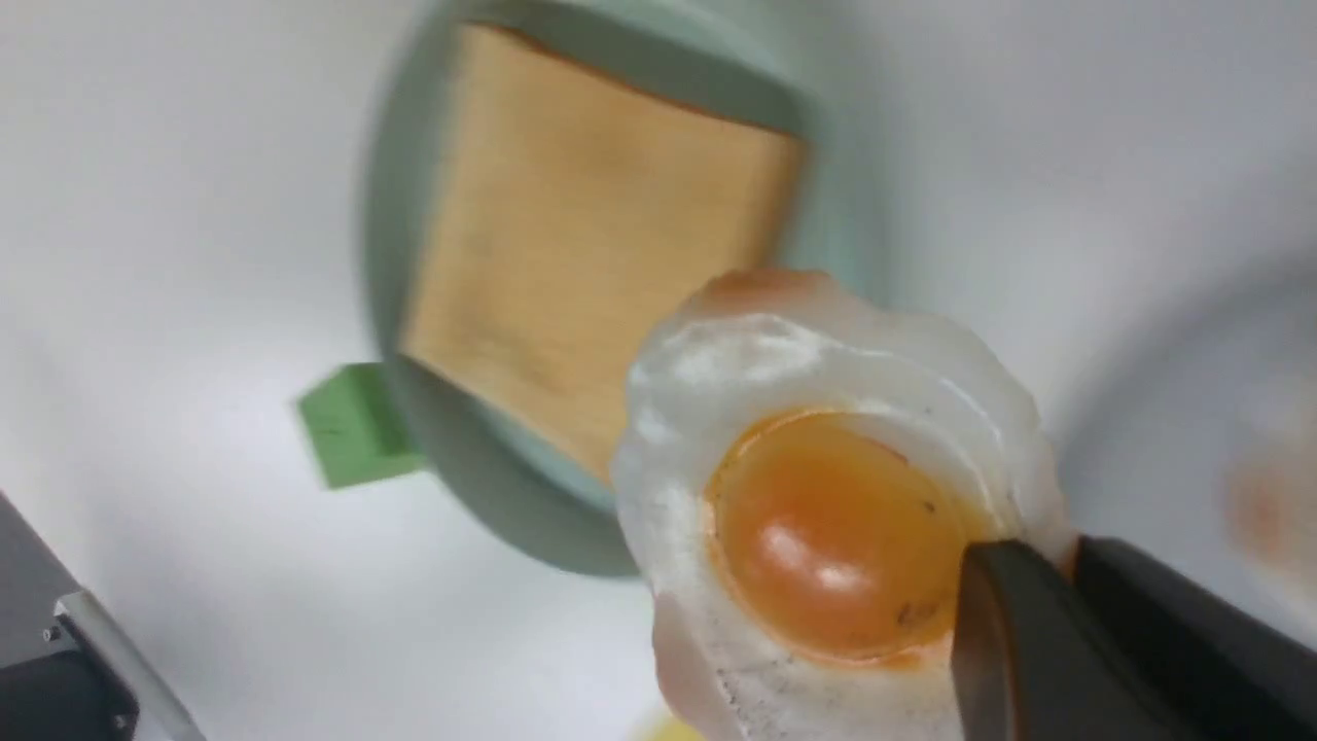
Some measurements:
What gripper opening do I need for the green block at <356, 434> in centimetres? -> 3.3 cm
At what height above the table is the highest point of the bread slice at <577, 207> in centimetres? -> 2.0 cm
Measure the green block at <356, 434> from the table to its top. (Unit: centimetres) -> 3.4 cm
